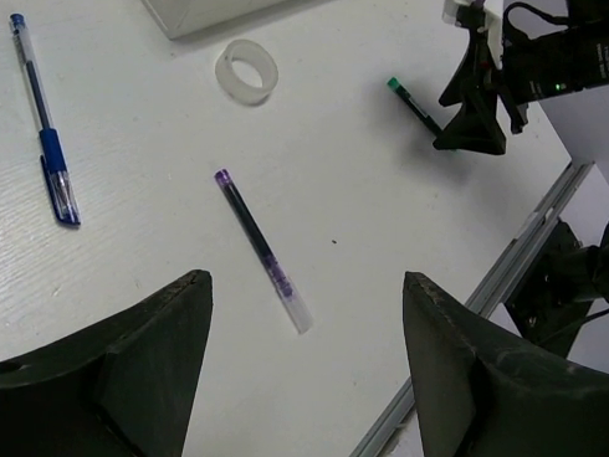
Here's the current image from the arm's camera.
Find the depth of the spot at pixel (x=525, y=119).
468 millimeters
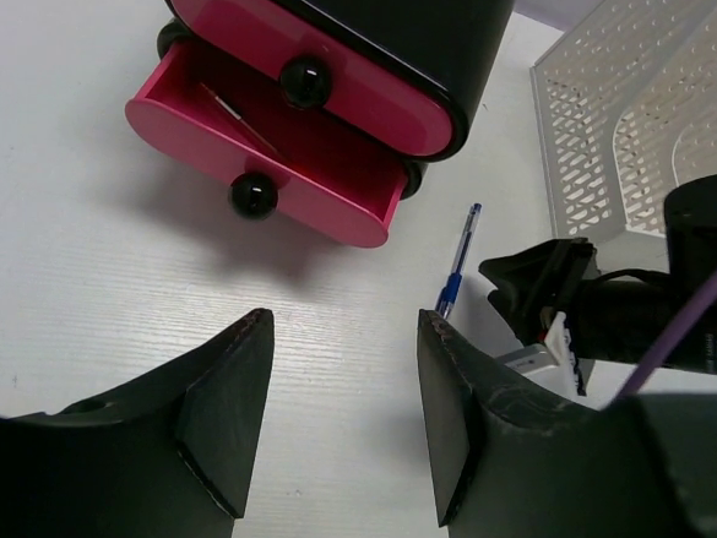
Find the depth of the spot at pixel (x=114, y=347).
329 millimeters
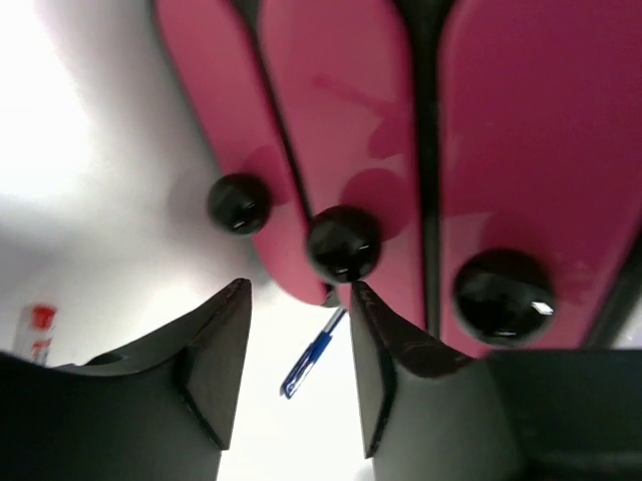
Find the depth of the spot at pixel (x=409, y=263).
152 millimeters
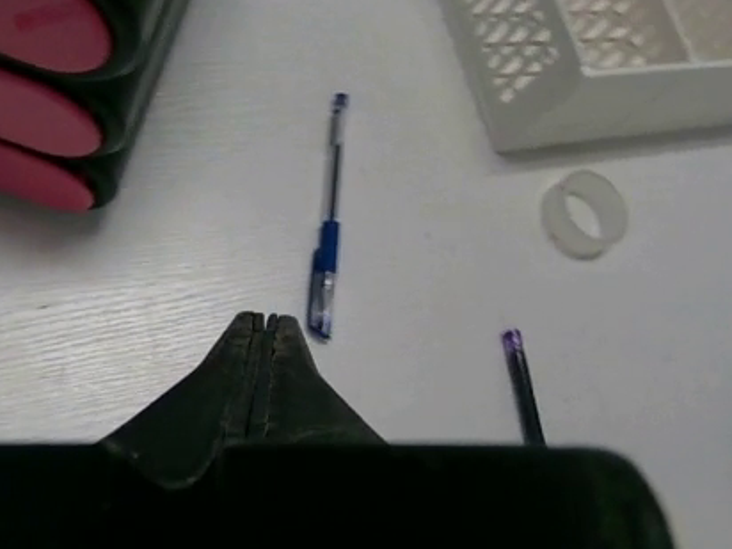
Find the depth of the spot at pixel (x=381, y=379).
376 millimeters
